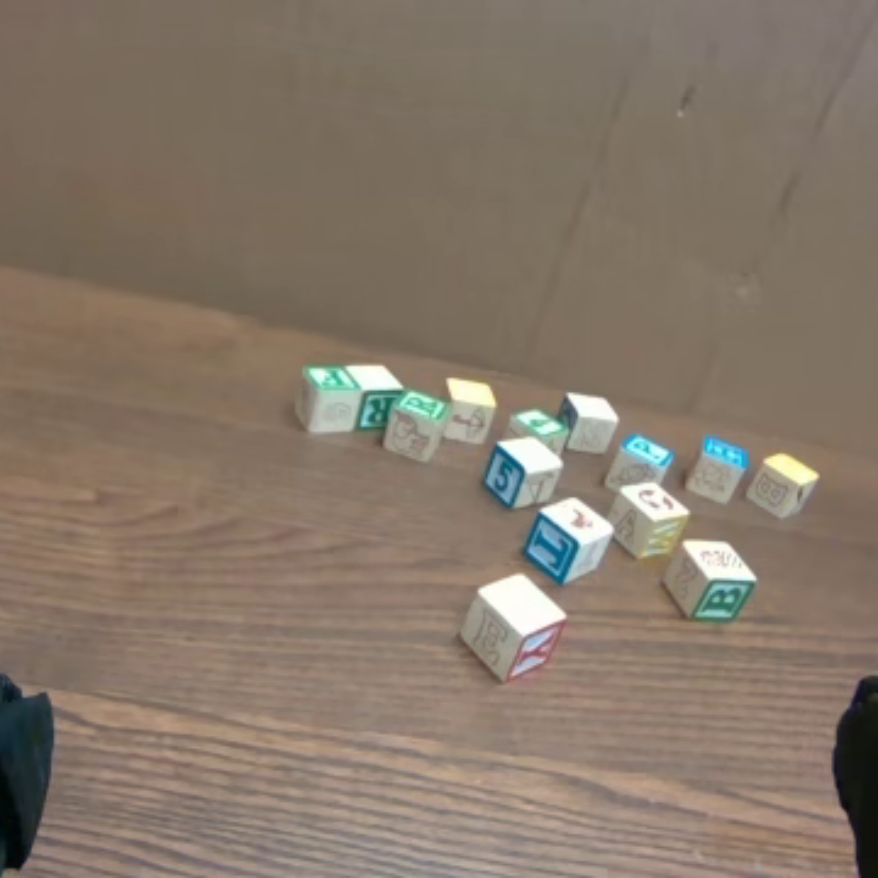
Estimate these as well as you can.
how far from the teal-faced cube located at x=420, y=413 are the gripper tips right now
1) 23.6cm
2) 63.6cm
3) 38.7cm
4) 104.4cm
3)
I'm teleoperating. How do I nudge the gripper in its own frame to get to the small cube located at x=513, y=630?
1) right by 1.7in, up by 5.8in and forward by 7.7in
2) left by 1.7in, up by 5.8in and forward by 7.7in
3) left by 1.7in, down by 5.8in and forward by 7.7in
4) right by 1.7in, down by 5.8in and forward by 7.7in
4)
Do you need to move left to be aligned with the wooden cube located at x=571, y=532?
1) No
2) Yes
1)
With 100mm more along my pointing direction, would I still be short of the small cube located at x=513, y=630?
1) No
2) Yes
2)
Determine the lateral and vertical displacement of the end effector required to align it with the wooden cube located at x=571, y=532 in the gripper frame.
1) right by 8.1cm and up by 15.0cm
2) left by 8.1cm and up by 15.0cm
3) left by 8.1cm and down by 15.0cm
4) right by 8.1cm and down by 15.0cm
4)
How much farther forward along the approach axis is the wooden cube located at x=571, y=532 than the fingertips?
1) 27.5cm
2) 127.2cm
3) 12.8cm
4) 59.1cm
1)
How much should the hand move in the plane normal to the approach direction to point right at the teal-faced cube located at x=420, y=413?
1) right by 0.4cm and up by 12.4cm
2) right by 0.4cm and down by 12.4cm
2)
